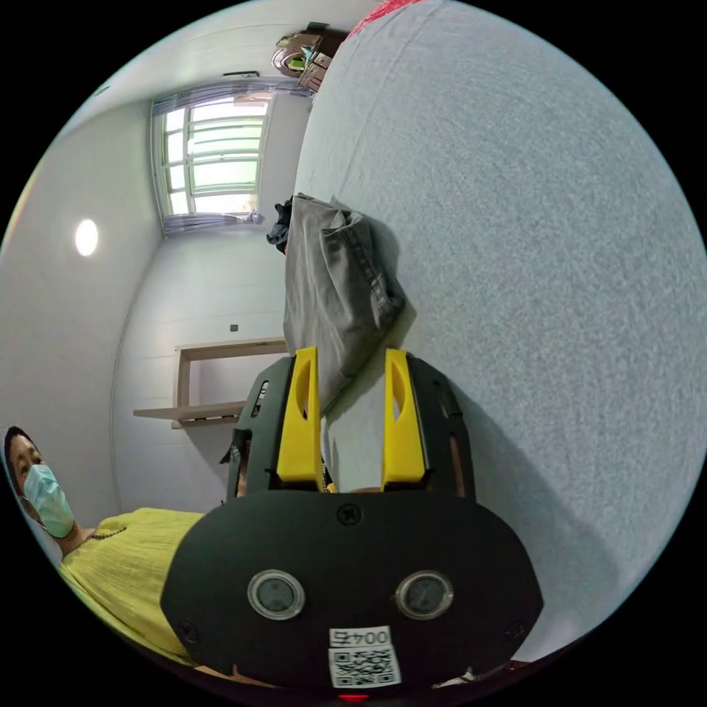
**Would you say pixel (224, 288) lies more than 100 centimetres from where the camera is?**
yes

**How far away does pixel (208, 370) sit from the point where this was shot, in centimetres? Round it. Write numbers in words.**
two hundred thirteen centimetres

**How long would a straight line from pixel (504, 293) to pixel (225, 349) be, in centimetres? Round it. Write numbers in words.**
two hundred fifty centimetres

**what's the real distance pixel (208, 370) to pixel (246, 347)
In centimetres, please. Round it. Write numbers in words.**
sixty-one centimetres

